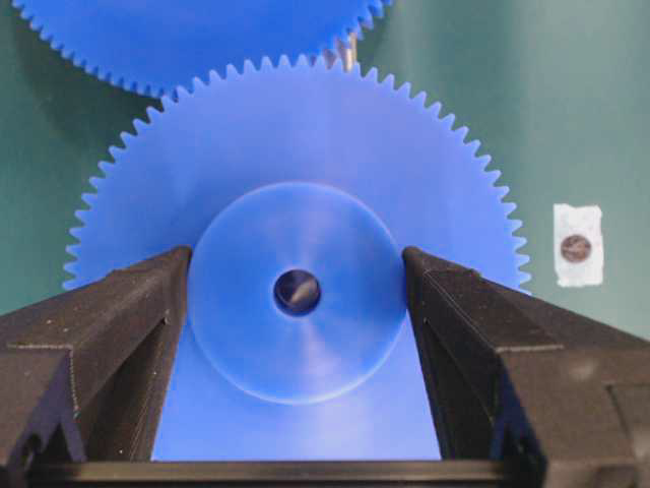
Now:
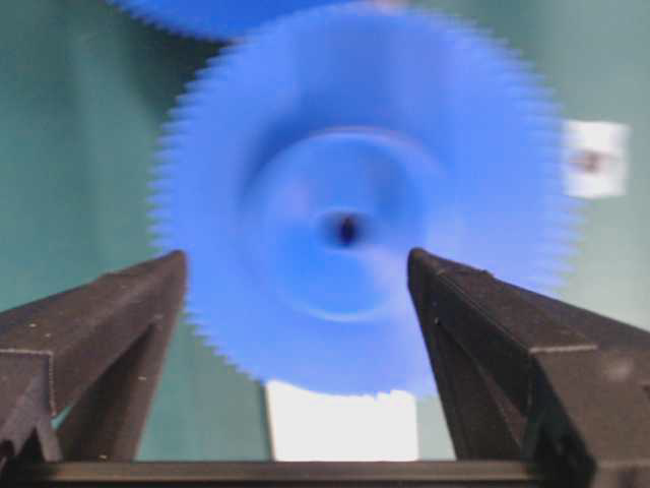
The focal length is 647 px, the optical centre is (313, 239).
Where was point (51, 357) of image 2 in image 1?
on the gripper
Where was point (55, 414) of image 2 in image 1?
on the gripper
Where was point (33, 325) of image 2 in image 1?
on the gripper
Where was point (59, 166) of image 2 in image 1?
out of view
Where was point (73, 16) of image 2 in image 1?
out of view
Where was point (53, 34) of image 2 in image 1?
out of view
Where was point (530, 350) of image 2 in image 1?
on the gripper
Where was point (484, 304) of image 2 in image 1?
on the gripper
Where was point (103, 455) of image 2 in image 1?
on the gripper
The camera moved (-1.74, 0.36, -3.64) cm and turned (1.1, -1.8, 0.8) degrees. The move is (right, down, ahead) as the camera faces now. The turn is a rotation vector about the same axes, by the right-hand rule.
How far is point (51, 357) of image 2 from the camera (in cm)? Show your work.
Same point in image 1: it moves with the camera, so can't triangulate
Estimated depth ≈ 9.1 cm
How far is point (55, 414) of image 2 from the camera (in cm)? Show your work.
Same point in image 1: it moves with the camera, so can't triangulate
Estimated depth ≈ 9.1 cm
